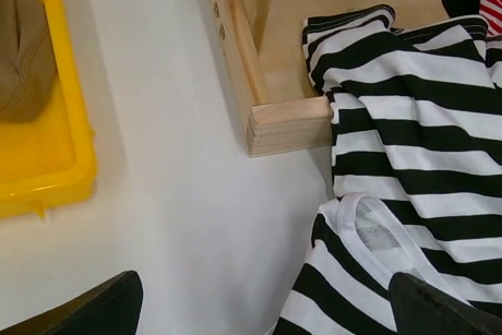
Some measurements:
If this image were displayed normally, would the part of the black-and-white striped garment at (443, 107) show up on the left or right half?
right
Suppose two copies of the black-and-white striped garment at (443, 107) slid sideways at the same speed in opposite directions. Which way, right or left, is the one that exits the photo last going?
left
